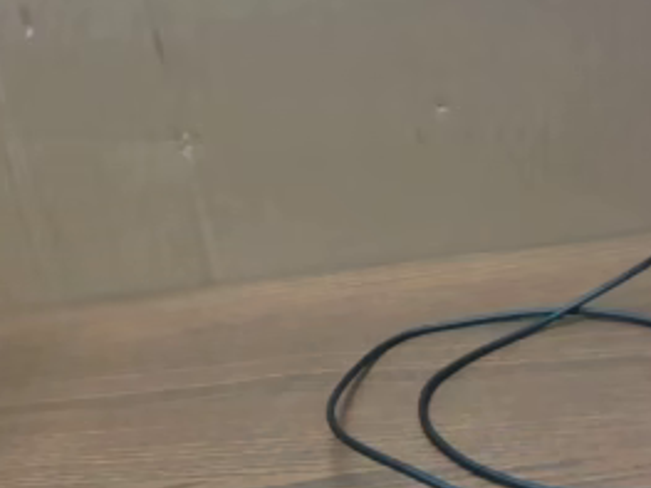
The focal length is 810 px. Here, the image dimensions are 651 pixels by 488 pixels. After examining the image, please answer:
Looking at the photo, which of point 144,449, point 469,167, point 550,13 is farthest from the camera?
point 469,167

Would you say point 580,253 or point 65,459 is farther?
point 580,253

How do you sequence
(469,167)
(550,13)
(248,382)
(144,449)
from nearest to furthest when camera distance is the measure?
(144,449), (248,382), (550,13), (469,167)

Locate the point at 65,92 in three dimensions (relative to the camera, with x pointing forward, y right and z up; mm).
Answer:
(614, -202, 117)

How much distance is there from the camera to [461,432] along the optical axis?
427mm

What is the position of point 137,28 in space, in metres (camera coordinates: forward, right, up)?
(0.595, -0.140, 0.158)

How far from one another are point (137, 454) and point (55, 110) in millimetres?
302

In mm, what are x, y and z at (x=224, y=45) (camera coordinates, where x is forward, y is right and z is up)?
(595, -76, 144)

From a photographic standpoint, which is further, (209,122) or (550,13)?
(209,122)

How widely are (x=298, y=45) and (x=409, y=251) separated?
178 mm

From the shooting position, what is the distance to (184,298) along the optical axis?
0.643 metres

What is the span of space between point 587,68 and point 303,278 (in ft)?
0.828

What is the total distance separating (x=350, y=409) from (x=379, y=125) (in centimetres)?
23.6

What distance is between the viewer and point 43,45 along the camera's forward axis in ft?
1.980

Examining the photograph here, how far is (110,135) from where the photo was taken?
624mm

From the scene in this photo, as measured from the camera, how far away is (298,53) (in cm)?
59.4

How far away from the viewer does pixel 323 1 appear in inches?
22.83

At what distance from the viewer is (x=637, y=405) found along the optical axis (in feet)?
1.403

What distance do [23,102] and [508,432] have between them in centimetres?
43.9

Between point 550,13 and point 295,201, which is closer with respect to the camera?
point 550,13

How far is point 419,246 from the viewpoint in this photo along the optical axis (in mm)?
638

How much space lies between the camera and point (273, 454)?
1.412 ft

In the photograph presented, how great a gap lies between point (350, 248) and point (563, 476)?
0.295m
